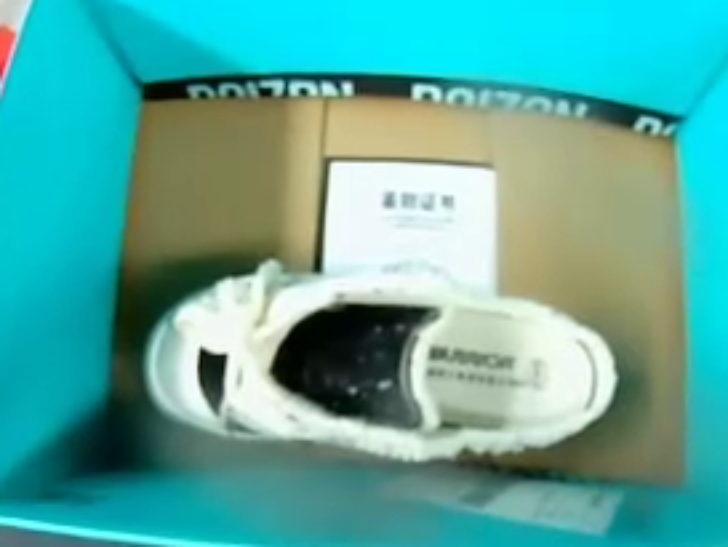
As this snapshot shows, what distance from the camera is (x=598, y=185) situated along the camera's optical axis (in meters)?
0.36

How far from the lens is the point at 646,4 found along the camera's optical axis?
262 mm

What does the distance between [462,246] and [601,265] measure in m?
0.09

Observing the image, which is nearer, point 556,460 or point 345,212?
point 556,460

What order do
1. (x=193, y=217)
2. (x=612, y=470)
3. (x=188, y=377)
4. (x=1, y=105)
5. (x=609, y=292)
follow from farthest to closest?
(x=193, y=217) → (x=609, y=292) → (x=612, y=470) → (x=188, y=377) → (x=1, y=105)

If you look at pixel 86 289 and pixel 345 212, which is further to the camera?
pixel 345 212

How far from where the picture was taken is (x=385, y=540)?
7.33 inches

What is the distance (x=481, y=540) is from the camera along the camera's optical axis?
0.613 feet

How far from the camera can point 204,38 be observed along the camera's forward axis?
1.075 feet

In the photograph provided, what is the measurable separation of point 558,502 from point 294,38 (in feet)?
0.99

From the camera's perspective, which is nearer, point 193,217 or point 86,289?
point 86,289

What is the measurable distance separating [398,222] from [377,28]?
0.413 feet

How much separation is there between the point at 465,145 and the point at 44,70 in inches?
10.46

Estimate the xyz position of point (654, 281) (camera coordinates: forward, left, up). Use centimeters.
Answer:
(34.3, -19.3, 0.3)

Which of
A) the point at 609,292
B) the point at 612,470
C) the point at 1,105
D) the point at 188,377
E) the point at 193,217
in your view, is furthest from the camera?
the point at 193,217

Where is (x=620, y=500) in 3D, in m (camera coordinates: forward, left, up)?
(0.252, -0.134, -0.112)

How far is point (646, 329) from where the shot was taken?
0.34 meters

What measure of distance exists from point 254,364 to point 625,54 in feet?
0.92

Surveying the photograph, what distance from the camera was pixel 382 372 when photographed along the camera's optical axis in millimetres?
255

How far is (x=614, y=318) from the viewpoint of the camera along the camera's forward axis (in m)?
0.34

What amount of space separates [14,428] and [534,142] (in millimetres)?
357

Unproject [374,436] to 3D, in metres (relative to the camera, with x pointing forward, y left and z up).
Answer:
(0.233, -0.004, -0.069)

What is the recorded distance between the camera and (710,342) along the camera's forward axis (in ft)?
1.00
